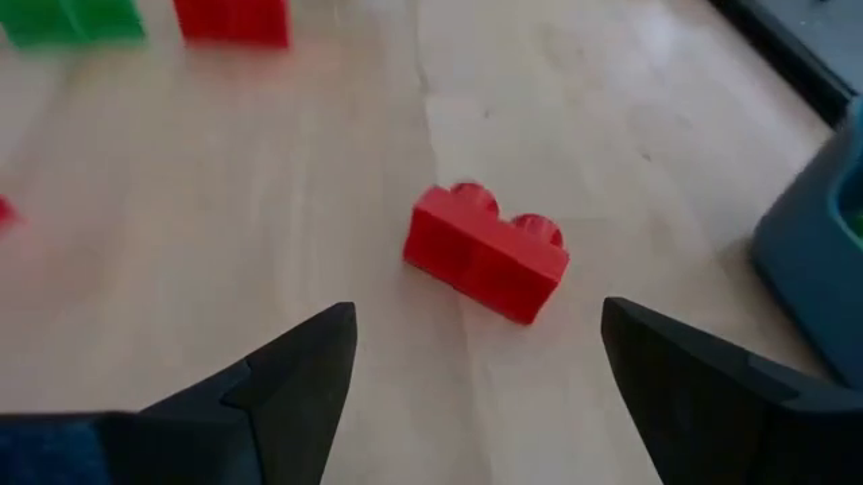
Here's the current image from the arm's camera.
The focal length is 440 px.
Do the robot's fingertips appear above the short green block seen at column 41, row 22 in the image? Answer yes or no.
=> no
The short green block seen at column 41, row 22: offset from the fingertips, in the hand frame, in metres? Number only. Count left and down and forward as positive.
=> (0.228, -0.086, 0.171)
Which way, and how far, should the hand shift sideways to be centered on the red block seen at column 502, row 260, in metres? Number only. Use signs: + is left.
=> -0.015
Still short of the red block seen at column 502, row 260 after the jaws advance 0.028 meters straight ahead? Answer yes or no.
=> yes
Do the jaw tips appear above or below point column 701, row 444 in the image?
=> above
